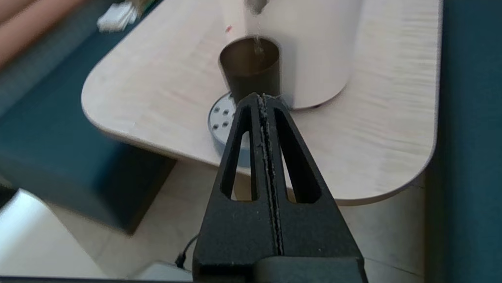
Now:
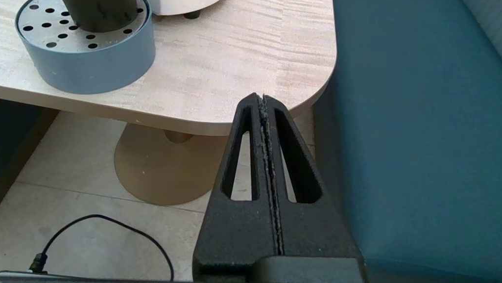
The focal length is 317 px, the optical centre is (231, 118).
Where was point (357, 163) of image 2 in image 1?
[464, 222]
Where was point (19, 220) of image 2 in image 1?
[163, 222]
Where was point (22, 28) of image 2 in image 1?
[212, 126]
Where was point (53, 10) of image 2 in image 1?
[228, 112]
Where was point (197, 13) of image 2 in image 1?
[320, 104]
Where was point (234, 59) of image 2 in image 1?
[347, 145]
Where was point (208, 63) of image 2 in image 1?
[327, 148]
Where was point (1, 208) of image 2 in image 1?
[151, 210]
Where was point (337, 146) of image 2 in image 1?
[444, 201]
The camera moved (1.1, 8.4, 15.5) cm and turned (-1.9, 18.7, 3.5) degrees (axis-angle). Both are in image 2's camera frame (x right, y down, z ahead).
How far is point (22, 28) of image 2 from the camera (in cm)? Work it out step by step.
Same point in image 1: (212, 126)
Lens distortion: small
Without the rotation = (212, 126) rotated by (1.9, -18.7, -3.5) degrees = (102, 120)
Parallax in y = 120 − 28 = 92 px
Pixels from centre = 120 − 118 = 2 px
Depth = (focal length × move down − pixels from centre × move ahead) / parallax = (317 × 8.4 − 2 × 15.5) / 92 = (2662.8 − 31) / 92 = 2631.8 / 92 = 28.6 cm
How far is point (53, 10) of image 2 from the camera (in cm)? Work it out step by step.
Same point in image 1: (228, 112)
Lens distortion: small
Without the rotation = (228, 112) rotated by (1.9, -18.7, -3.5) degrees = (120, 104)
Parallax in y = 104 − 10 = 94 px
Pixels from centre = 104 − 118 = -14 px
Depth = (focal length × move down − pixels from centre × move ahead) / parallax = (317 × 8.4 − (-14) × 15.5) / 94 = (2662.8 − (-217)) / 94 = 2879.8 / 94 = 30.6 cm
